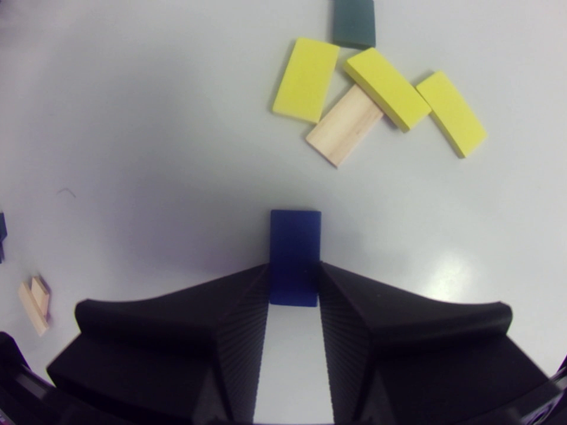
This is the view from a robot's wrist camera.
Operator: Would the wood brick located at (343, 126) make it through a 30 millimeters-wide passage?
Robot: yep
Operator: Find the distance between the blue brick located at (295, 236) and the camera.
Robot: 124 millimeters
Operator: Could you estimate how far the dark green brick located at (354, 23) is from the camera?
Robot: 112 millimeters
